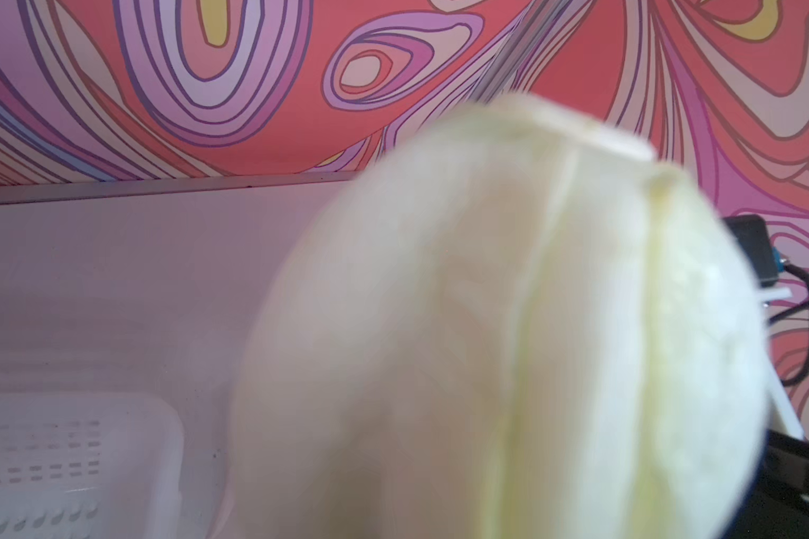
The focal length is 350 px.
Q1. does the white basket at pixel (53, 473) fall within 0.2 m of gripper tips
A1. No

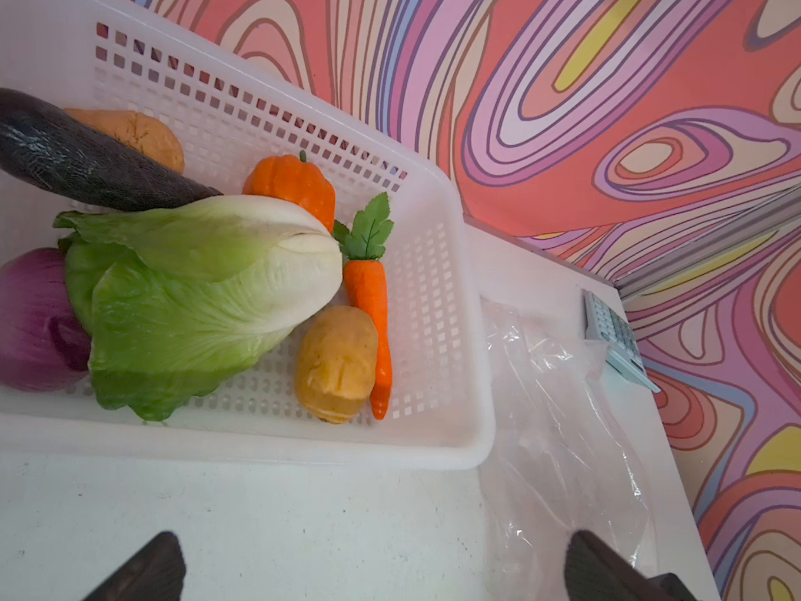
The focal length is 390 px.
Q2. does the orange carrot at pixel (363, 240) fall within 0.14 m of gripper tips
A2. No

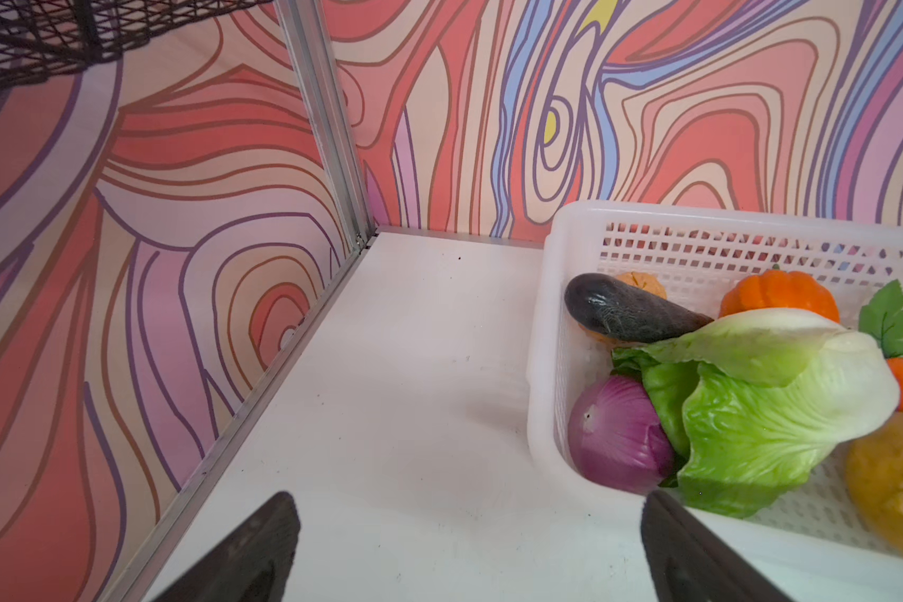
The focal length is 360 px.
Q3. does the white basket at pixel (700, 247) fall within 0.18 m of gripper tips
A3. No

